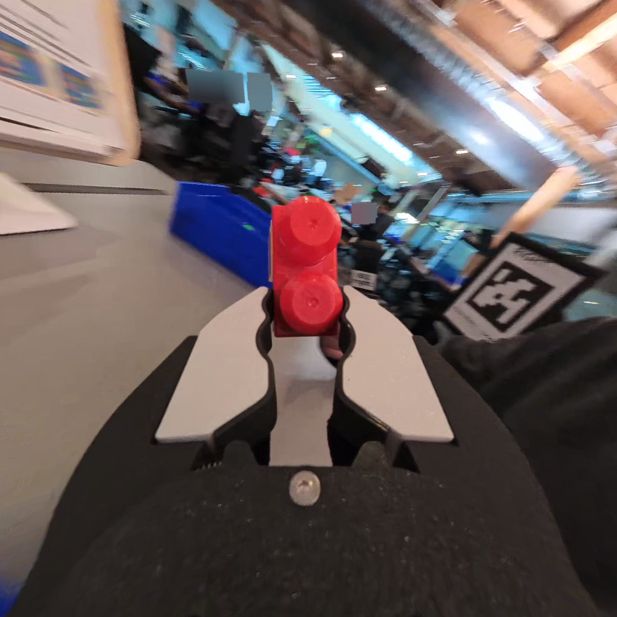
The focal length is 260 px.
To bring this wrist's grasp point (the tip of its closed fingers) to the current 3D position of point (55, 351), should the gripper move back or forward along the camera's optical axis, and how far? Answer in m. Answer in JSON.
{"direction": "forward", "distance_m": 0.095}

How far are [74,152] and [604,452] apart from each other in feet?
2.110

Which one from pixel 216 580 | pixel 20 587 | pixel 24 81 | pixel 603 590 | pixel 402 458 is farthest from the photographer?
pixel 24 81

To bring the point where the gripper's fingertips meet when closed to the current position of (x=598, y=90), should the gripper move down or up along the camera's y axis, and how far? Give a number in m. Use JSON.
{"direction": "up", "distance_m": 2.087}

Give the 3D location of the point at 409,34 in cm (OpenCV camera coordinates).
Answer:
(111.1, -300.7, 284.5)

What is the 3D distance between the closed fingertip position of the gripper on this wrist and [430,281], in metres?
3.214

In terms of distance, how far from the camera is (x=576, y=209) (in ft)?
13.480

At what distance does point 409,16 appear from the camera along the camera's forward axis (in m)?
2.743

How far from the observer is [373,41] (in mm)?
3303

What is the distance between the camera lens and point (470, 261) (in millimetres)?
2467

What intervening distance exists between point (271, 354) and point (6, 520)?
0.288 m

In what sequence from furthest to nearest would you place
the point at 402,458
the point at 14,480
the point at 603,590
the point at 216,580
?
1. the point at 603,590
2. the point at 14,480
3. the point at 402,458
4. the point at 216,580

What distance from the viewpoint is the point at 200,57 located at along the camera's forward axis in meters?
4.469

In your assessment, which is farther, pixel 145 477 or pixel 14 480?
pixel 14 480

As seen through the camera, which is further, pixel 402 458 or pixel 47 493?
pixel 47 493

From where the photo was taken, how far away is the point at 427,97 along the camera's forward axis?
3.489 metres

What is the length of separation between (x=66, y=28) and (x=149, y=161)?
3.653 meters

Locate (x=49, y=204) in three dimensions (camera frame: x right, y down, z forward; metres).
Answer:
(-0.386, -0.155, 0.385)

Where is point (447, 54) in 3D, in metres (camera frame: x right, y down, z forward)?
(1.515, -2.764, 2.816)

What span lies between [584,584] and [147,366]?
43.7 cm

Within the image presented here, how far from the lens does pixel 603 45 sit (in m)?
2.532

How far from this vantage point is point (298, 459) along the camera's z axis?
0.954 ft

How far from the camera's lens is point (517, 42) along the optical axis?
2.893 meters

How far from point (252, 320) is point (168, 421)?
0.146 feet

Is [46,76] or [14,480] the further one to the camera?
[46,76]

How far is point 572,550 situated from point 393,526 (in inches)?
13.19

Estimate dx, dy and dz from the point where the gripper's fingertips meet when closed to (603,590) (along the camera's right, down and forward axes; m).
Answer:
(0.235, 0.234, 0.063)
